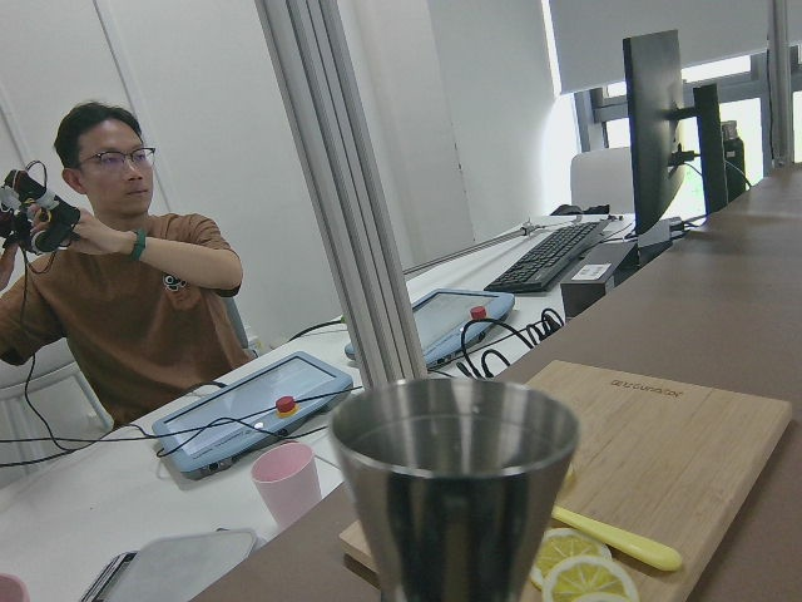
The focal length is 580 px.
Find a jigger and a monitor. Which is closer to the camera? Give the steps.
Jigger: at (435, 533), depth ≈ 19.3 cm
Monitor: at (658, 109), depth ≈ 103.5 cm
Comparison: 19.3 < 103.5
Answer: jigger
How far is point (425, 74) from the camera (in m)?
2.386
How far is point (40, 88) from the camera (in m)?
1.999
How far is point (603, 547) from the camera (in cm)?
39.4
